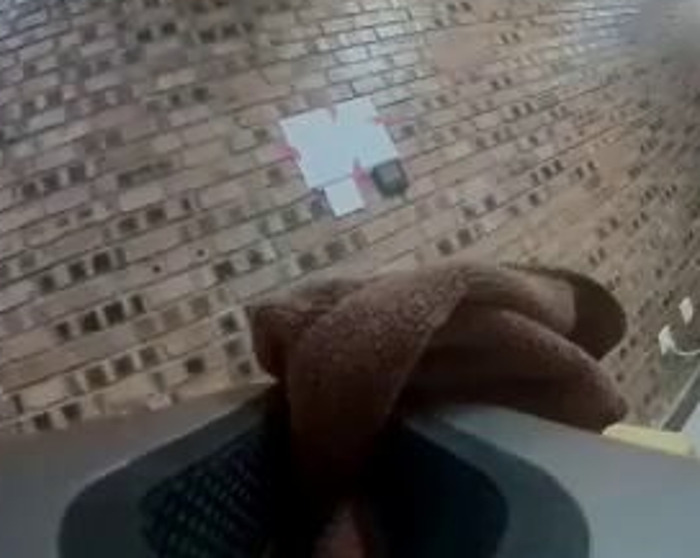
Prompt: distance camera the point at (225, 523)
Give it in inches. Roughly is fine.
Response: 3 inches

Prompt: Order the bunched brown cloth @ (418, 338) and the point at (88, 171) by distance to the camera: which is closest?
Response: the bunched brown cloth @ (418, 338)

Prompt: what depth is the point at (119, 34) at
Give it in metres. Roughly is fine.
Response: 0.87 metres

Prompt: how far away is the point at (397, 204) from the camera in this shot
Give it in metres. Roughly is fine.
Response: 1.08 metres

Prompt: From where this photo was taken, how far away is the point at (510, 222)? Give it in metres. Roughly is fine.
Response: 1.19 metres

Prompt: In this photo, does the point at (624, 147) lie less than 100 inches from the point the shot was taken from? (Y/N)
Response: Y

